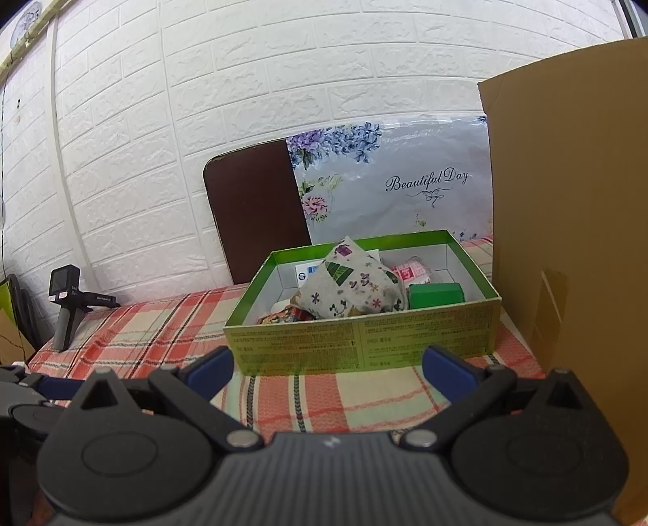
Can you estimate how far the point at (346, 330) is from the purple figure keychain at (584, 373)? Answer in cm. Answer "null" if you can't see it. null
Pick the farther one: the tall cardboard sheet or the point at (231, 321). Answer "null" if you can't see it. The point at (231, 321).
